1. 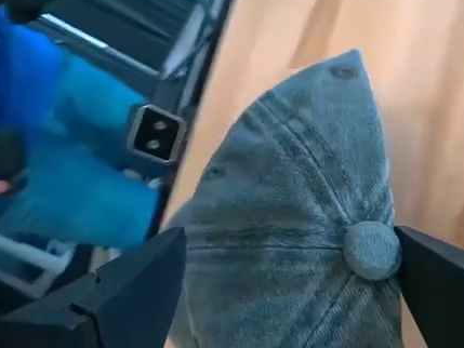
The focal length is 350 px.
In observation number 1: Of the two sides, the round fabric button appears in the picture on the right.
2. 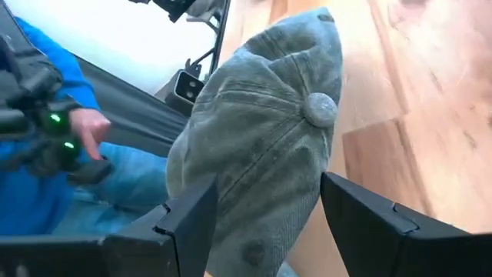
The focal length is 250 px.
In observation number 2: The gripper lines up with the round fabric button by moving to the right.
